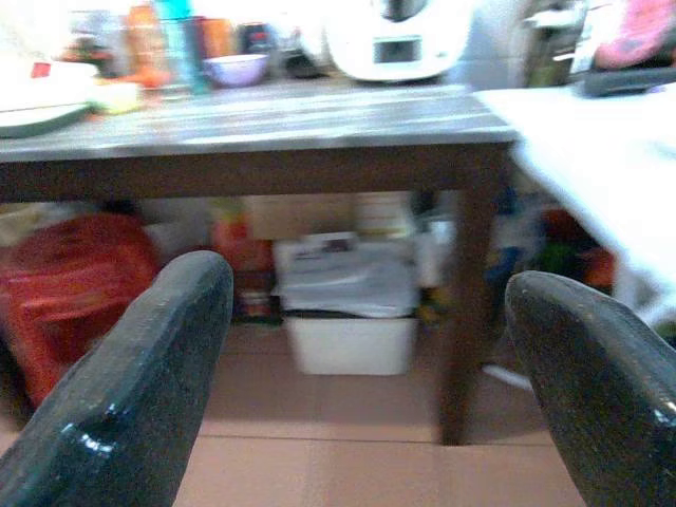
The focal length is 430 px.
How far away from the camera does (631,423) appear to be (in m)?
0.063

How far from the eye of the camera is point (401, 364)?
1.113 meters

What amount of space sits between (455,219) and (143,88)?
0.878 m

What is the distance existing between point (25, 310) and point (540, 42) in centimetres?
126.4

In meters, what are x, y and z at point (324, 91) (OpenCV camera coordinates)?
(-0.034, -0.333, 0.890)

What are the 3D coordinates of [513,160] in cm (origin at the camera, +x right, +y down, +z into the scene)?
(23.3, -12.4, 57.8)

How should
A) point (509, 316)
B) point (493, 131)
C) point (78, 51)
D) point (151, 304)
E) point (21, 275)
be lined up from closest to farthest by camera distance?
point (151, 304) < point (509, 316) < point (493, 131) < point (21, 275) < point (78, 51)

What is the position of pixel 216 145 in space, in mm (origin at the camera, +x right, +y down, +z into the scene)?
(-171, -145, 585)

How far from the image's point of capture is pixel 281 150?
1.942 ft

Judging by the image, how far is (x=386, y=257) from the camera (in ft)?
3.752

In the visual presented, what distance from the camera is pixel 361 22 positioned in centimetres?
90.4

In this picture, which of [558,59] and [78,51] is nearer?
[558,59]

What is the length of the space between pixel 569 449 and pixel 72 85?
0.979 meters

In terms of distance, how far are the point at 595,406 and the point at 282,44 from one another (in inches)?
47.55

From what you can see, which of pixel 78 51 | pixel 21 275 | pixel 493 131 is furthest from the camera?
pixel 78 51

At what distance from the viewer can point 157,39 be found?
3.593ft

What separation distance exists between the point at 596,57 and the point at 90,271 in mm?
1052

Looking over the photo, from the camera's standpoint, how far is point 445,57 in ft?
2.839

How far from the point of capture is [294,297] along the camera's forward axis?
1.032 meters

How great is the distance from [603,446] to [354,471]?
0.950m

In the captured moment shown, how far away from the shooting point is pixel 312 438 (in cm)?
98.6

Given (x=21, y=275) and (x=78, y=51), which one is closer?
(x=21, y=275)

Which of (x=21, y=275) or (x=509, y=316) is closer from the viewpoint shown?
(x=509, y=316)
